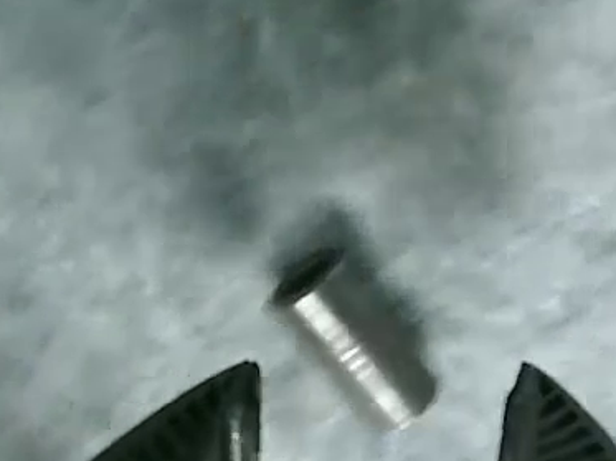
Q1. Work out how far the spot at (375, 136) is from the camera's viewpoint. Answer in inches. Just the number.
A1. 5.8

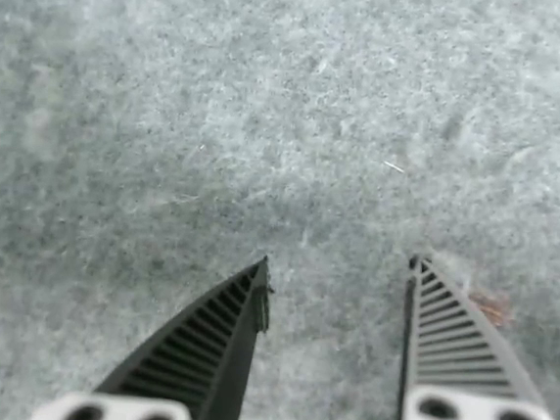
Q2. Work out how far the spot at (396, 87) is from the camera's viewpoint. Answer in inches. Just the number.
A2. 6.2

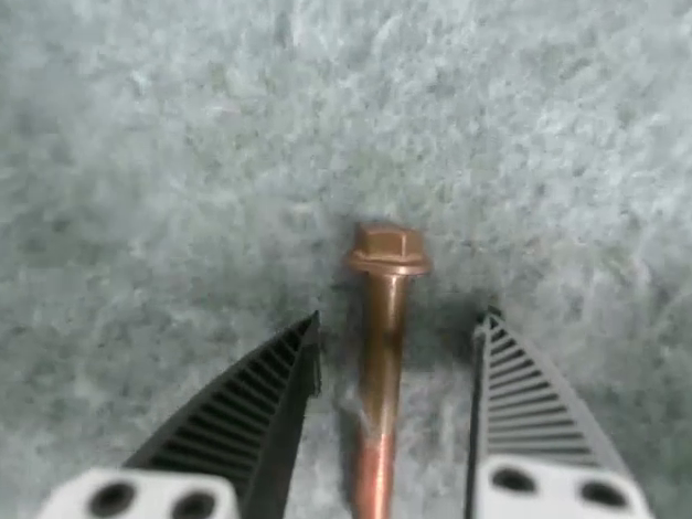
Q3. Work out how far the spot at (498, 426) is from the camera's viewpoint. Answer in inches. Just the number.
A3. 3.3

